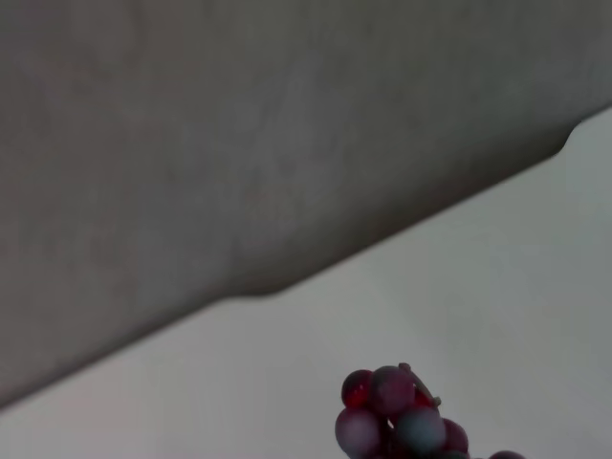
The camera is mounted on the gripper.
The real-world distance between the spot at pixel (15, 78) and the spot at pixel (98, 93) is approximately 4.9 cm.
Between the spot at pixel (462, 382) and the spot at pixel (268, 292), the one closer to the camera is the spot at pixel (462, 382).
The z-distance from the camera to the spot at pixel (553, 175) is 55.2 cm.
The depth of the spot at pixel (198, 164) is 45.1 cm.
